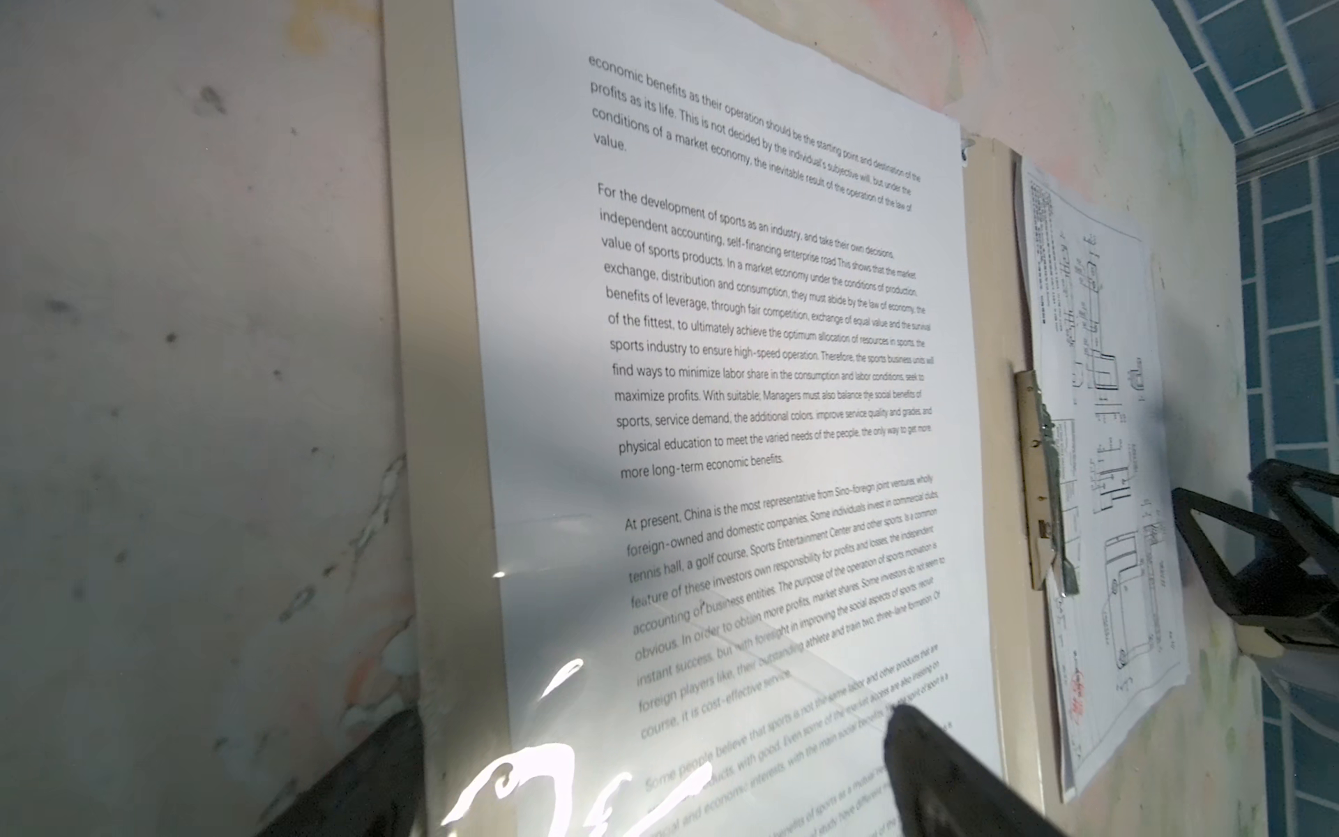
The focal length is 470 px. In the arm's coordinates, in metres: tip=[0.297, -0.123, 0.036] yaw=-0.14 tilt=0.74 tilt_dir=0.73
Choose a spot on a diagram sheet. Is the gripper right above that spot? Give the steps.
Diagram sheet: at (1118, 629)
Going straight down, the gripper lands at: (594, 680)
Offset right in the picture ≈ 0.371 m
Offset up in the picture ≈ -0.040 m (measured parallel to the ground, though from here the point appears above the landing spot)
Picture right, in the arm's axes = (cos(yaw), sin(yaw)) = (cos(-0.14), sin(-0.14)) = (0.990, -0.140)
Picture up, in the arm's axes = (-sin(yaw), cos(yaw)) = (0.140, 0.990)
Move = offset right × picture right + offset up × picture up = 0.371 × (0.990, -0.140) + (-0.040) × (0.140, 0.990) = (0.362, -0.092) m
Goal = tip + move = (0.297, -0.123) + (0.362, -0.092) = (0.659, -0.215) m
Distance to move = √(0.362² + (-0.092)²) = 0.374 m
Lined up (within 0.02 m)? 0.374 ≥ 0.02, so no
